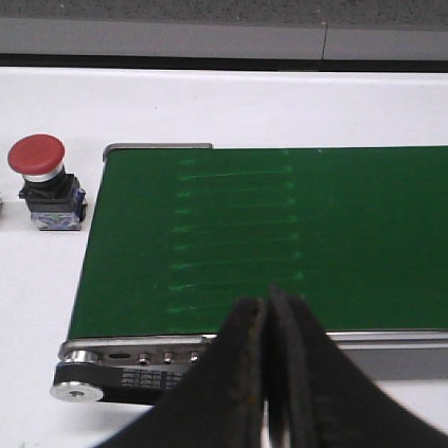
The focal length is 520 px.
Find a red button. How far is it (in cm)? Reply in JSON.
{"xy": [36, 155], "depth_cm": 36.7}
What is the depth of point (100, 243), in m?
0.330
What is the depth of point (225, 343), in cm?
9.4
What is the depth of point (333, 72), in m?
0.558
